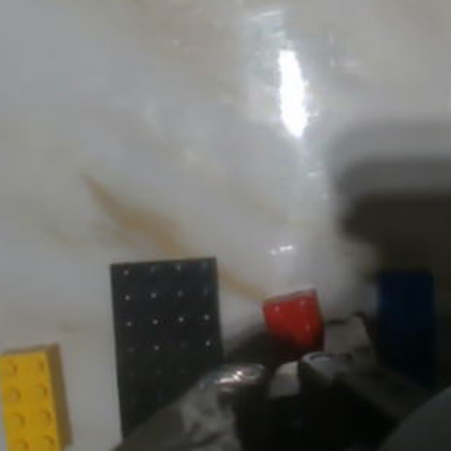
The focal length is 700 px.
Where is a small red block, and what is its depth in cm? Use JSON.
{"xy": [293, 319], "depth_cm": 21.4}
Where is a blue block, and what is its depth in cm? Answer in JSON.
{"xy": [406, 324], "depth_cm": 21.4}
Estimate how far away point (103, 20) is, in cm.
21.5
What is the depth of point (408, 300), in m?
0.213
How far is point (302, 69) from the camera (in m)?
0.216
